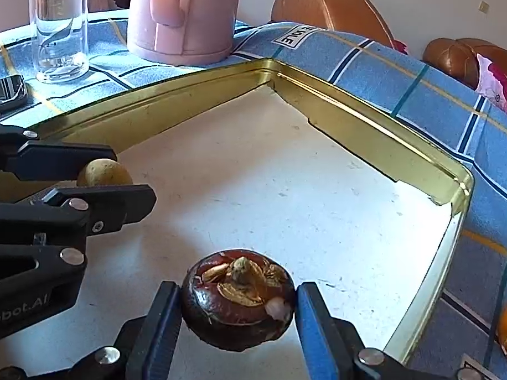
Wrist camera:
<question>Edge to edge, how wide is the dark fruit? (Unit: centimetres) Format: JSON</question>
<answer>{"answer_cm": 3.9}</answer>
